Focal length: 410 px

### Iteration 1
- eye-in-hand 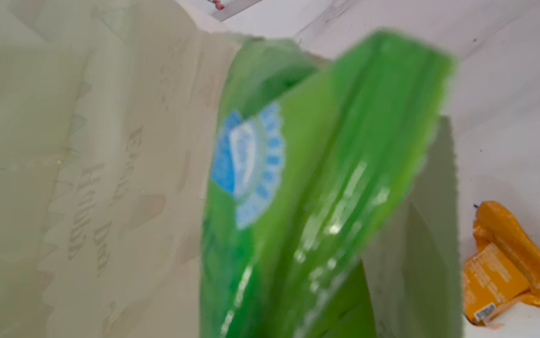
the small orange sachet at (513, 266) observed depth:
26.8 cm

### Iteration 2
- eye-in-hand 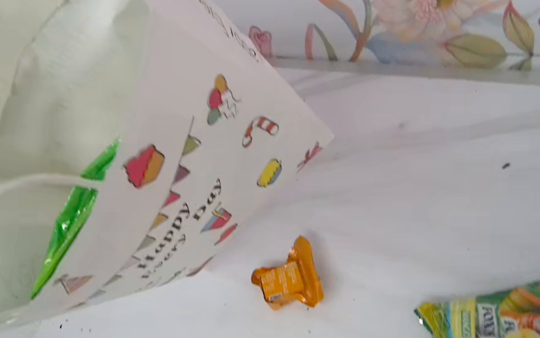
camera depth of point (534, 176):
42.7 cm
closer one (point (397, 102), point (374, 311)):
Point (374, 311)
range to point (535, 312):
33.2 cm
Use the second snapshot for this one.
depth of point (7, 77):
26.8 cm

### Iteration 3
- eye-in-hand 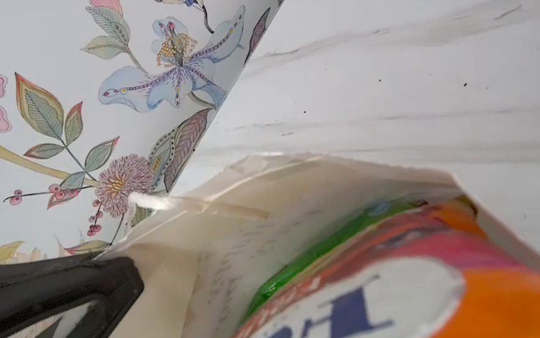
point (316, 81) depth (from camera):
49.2 cm
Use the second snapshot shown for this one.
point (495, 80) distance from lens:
52.3 cm
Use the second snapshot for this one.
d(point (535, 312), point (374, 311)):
12.1 cm
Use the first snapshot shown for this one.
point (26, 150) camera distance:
14.4 cm
